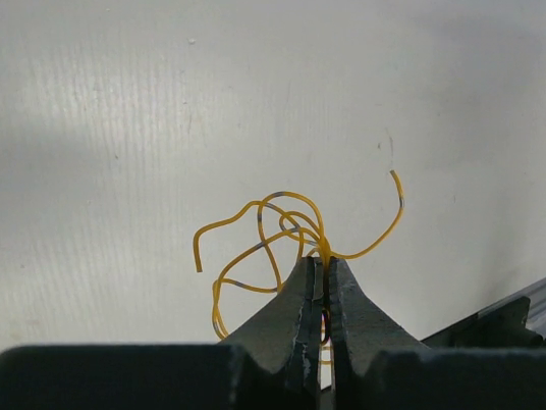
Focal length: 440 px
1. Let me know whether the spot at pixel (450, 85) is farther from the camera than 60 centimetres.
no
2. Let me know whether the spot at pixel (385, 85) is farther from the camera than 60 centimetres.
no
3. Let me know whether the spot at pixel (243, 341) is farther from the camera than 4 centimetres.
yes
4. Let me know whether the spot at pixel (199, 290) is farther from the camera than 60 centimetres.
no
5. Let me know whether the spot at pixel (451, 10) is farther from the camera than 20 centimetres.
yes
6. Let me know whether the spot at pixel (279, 219) is farther from the camera than 21 centimetres.
yes
7. I'd like the distance from the camera to the spot at pixel (478, 168). (Unit: centimeters)
roughly 48 centimetres
